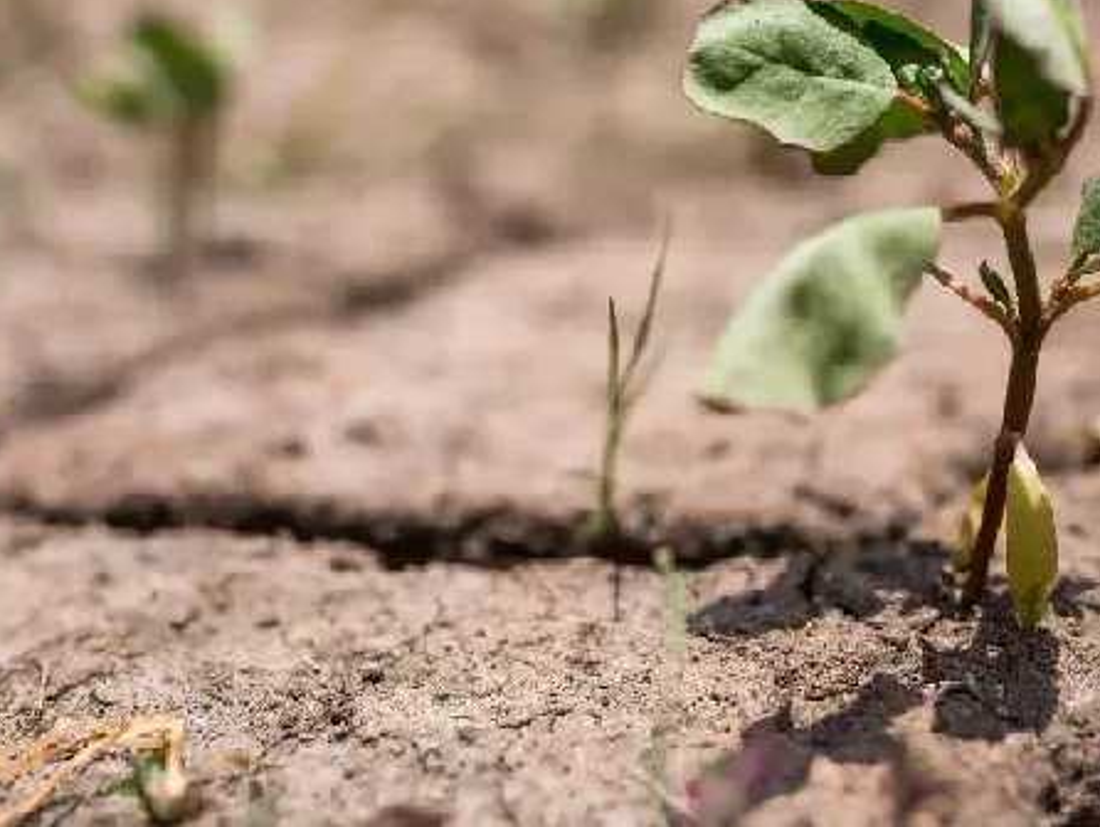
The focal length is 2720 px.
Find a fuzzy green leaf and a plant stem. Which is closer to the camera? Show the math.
Fuzzy green leaf: at (825, 317), depth ≈ 27.7 cm
Plant stem: at (1014, 398), depth ≈ 30.9 cm
Depths: 27.7 < 30.9
Answer: fuzzy green leaf
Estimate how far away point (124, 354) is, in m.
0.45
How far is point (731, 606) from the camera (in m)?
0.34
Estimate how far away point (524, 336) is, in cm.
44.7
